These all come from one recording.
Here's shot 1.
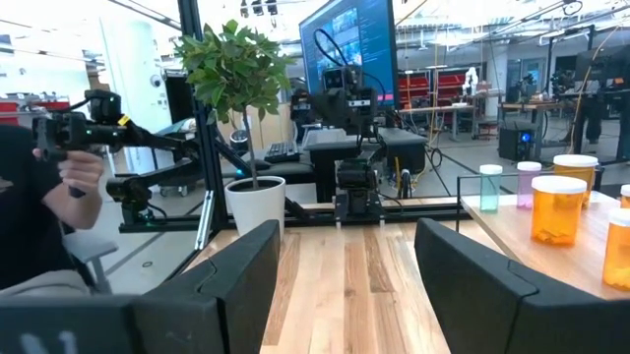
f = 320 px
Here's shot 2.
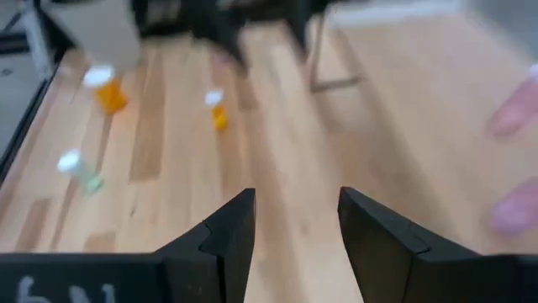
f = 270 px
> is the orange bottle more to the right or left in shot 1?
Right.
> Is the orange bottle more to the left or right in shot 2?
Left.
